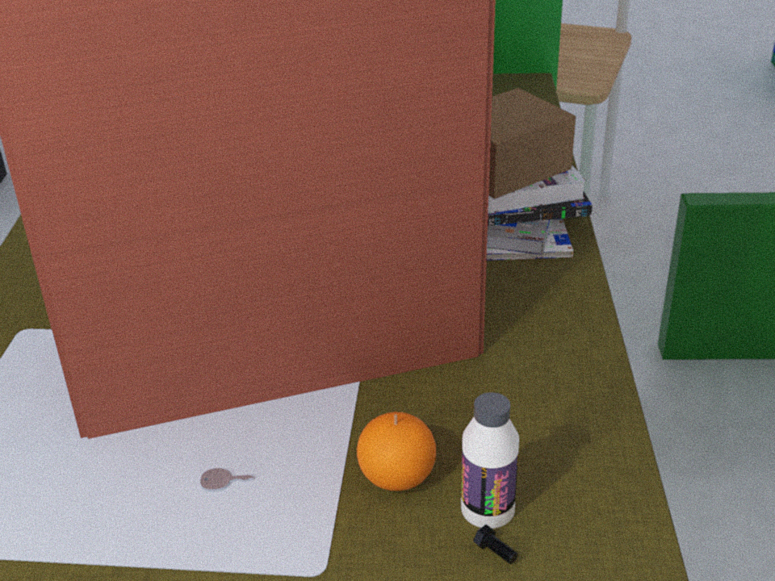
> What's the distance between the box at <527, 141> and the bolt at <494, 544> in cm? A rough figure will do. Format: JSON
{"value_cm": 54}
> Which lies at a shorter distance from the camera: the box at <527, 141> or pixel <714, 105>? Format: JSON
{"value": "box at <527, 141>"}
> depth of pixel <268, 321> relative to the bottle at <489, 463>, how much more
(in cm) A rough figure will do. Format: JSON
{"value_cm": 14}
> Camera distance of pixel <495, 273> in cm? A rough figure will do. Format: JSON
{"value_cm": 124}
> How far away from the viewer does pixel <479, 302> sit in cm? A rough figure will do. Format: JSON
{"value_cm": 106}
